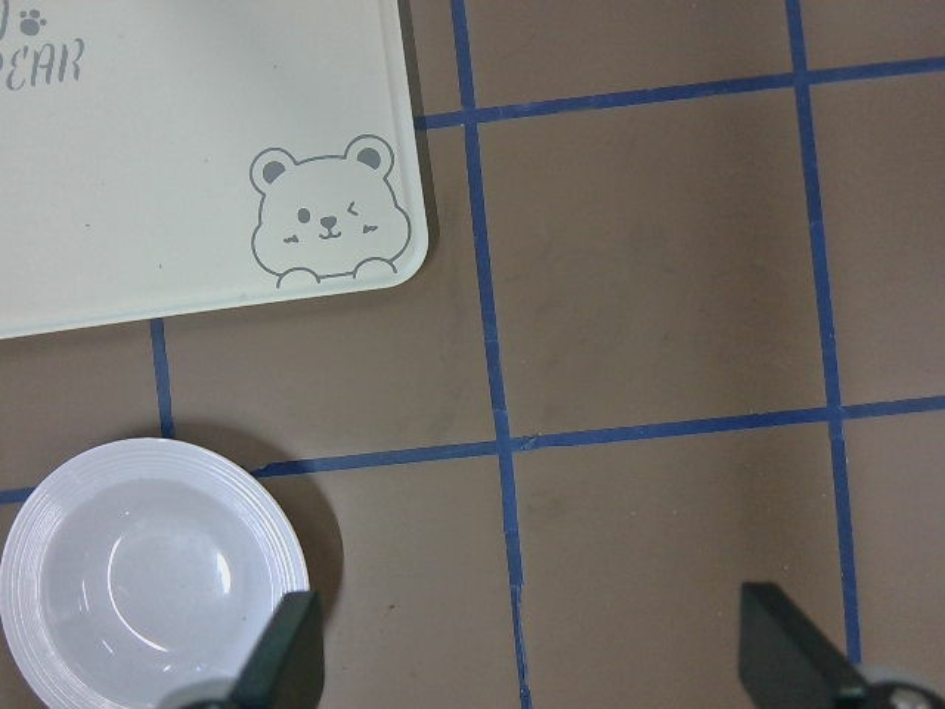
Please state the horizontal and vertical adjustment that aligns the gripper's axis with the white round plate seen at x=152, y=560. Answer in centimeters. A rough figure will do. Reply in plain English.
The sideways and vertical offset from the gripper's axis to the white round plate seen at x=152, y=560 is 25 cm to the left and 13 cm down.
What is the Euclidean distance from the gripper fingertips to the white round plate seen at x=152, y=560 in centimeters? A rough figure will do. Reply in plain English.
The white round plate is located 43 cm from the end effector's fingertips.
